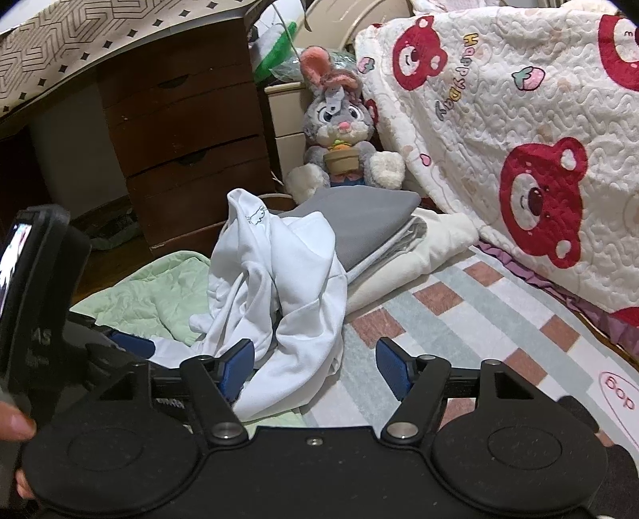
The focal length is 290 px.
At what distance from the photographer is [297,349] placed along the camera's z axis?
0.340m

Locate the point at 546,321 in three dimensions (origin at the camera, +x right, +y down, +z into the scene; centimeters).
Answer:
(40.0, 8.0, 39.8)

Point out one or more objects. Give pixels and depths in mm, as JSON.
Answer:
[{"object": "bear-print quilt", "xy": [519, 140], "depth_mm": 424}, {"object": "garment", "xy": [280, 280], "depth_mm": 360}, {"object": "plush rabbit", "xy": [340, 136], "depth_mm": 720}]

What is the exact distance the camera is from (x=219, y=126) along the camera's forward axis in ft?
1.853

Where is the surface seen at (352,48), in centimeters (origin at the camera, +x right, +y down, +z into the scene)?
(13.8, -85.8, 87.6)

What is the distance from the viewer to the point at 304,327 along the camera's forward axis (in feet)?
1.154

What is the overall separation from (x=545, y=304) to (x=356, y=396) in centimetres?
39.2

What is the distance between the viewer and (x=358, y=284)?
0.460 meters

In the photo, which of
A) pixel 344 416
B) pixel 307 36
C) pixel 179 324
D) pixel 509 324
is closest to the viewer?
pixel 344 416

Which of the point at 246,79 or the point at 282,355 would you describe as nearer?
the point at 282,355

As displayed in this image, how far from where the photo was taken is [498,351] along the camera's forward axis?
0.378 m

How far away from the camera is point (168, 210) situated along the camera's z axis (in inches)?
24.38

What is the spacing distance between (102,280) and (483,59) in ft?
3.663

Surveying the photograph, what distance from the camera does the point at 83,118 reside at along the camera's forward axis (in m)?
0.781

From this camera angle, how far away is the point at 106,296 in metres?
0.590

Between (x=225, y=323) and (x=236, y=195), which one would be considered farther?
(x=236, y=195)

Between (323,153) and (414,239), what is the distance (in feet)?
1.179

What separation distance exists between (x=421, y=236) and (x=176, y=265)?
54.0 cm
